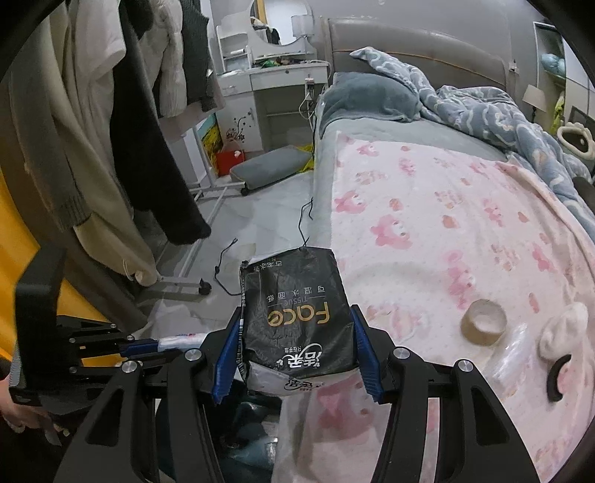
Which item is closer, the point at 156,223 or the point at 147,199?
the point at 147,199

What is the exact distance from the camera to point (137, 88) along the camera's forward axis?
28.7cm

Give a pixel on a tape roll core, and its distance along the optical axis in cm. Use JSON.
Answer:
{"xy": [482, 321], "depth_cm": 14.9}

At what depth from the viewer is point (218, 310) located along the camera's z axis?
726mm

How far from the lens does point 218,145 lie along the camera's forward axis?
4.552ft

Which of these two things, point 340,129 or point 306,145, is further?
point 306,145

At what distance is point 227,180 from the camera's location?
1.345 metres

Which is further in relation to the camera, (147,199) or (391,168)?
(147,199)

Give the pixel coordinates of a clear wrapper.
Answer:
[516, 356]

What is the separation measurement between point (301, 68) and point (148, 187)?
47.12 inches

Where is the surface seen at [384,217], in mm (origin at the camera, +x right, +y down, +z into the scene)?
(120, -45, 294)

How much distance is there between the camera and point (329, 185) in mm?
412

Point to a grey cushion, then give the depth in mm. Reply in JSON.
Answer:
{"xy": [267, 169], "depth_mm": 1240}

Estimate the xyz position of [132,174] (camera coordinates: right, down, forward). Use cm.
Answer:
(-39.0, -18.0, 41.5)

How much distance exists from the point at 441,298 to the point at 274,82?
4.806 feet

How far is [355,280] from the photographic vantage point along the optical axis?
0.233m

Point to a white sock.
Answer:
(562, 327)

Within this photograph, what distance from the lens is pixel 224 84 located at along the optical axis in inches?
44.21

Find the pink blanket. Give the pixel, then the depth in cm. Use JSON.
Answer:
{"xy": [446, 208], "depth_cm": 29.1}

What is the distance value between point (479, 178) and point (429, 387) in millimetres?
496

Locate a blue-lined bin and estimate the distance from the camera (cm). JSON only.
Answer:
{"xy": [256, 423], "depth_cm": 44.3}

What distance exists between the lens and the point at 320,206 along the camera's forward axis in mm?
411

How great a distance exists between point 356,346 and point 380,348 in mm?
15
